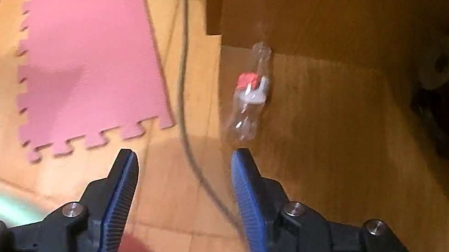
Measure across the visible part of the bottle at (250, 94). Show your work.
Actual size ~ 3.2 cm
Edge pixels: (235, 90), (266, 98)
Size in the image = sqrt((266 - 235)**2 + (98 - 90)**2) = 32 px
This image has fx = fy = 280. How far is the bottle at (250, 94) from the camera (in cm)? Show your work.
Depth = focal length * actual size / size in the image = 280 * 3.2 / 32 = 28.0 cm
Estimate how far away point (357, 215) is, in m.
0.231
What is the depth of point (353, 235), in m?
0.069
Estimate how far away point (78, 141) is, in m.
0.400
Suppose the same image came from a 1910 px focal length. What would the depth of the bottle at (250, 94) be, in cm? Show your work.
Depth = focal length * actual size / size in the image = 1910 * 3.2 / 32 = 191.0 cm
